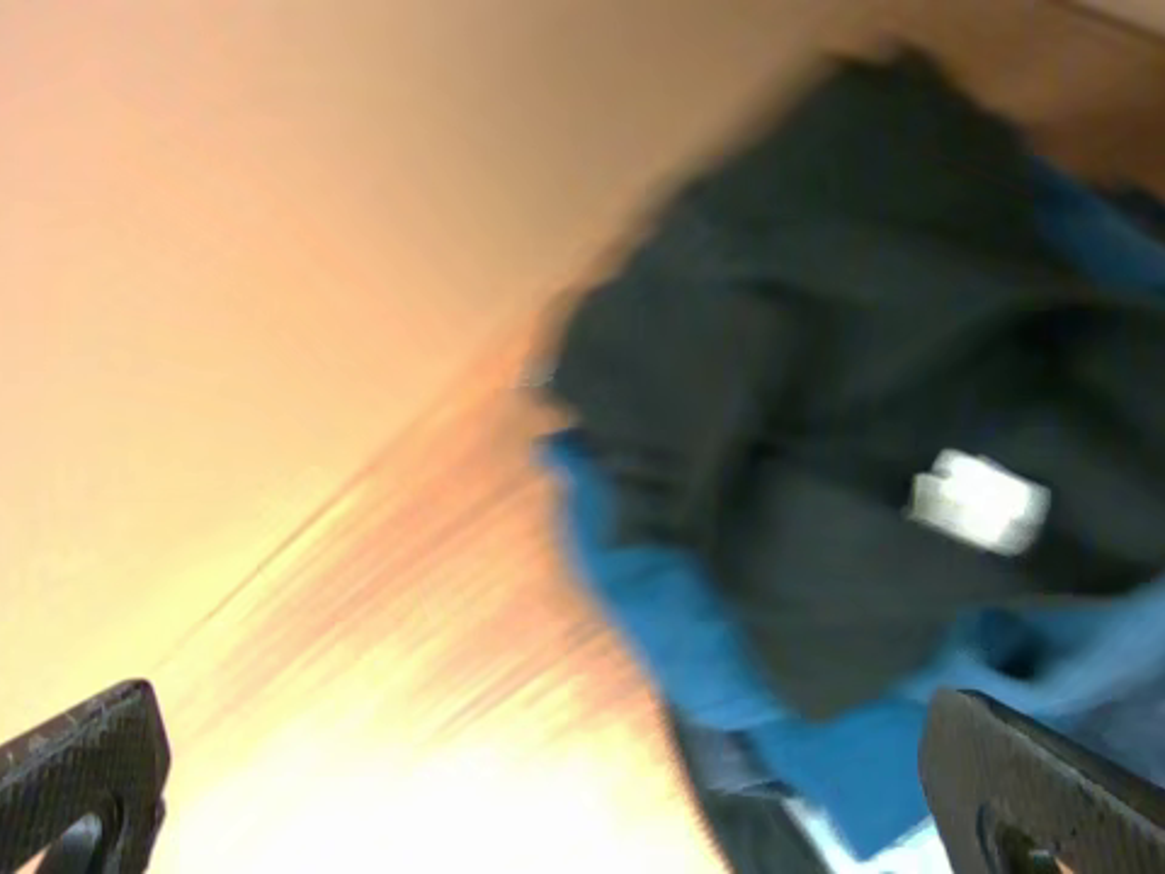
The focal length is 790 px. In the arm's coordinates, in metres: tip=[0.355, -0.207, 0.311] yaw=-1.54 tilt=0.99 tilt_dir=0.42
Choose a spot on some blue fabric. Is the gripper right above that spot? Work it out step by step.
Blue fabric: pixel (1158, 659)
Going straight down, the gripper lands at: (892, 789)
Offset right in the image ≈ 0.085 m
Offset up in the image ≈ 0.035 m
Image right, in the arm's axes = (cos(yaw), sin(yaw)) = (cos(-1.54), sin(-1.54)) = (0.031, -1.000)
Image up, in the arm's axes = (-sin(yaw), cos(yaw)) = (1.000, 0.031)
Move = offset right * image right + offset up * image up = 0.085 * (0.031, -1.000) + 0.035 * (1.000, 0.031) = (0.038, -0.084) m
New position = tip + move = (0.355, -0.207) + (0.038, -0.084) = (0.393, -0.291) m
Distance to move = sqrt(0.038^2 + (-0.084)^2) = 0.092 m
Lined up (within 0.02 m)? 0.092 >= 0.02, so no
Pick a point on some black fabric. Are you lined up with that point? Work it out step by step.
Black fabric: pixel (840, 326)
Going straight down, the gripper lands at: (892, 789)
Offset right in the image ≈ 0.017 m, ignoring height (the point only appears left of the landing spot because of the viewpoint)
Offset up in the image ≈ 0.154 m
Image right, in the arm's axes = (cos(yaw), sin(yaw)) = (cos(-1.54), sin(-1.54)) = (0.031, -1.000)
Image up, in the arm's axes = (-sin(yaw), cos(yaw)) = (1.000, 0.031)
Move = offset right * image right + offset up * image up = 0.017 * (0.031, -1.000) + 0.154 * (1.000, 0.031) = (0.155, -0.012) m
New position = tip + move = (0.355, -0.207) + (0.155, -0.012) = (0.510, -0.219) m
Distance to move = sqrt(0.155^2 + (-0.012)^2) = 0.155 m
Lined up (within 0.02 m)? 0.155 >= 0.02, so no
